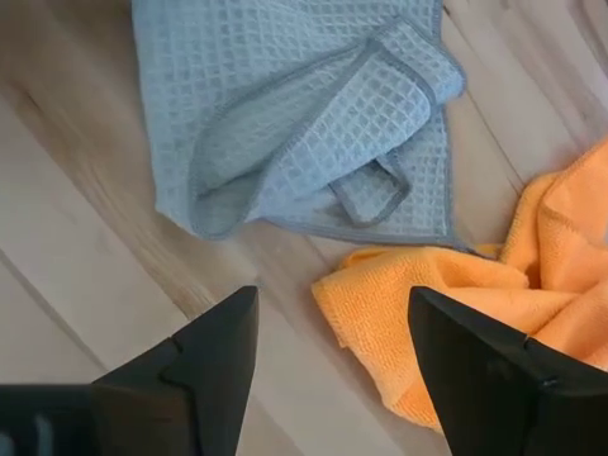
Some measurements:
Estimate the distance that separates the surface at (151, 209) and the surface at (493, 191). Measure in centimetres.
Approx. 21.7 cm
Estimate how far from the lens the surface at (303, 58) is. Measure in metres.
Approx. 0.240 m
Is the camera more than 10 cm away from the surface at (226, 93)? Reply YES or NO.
YES
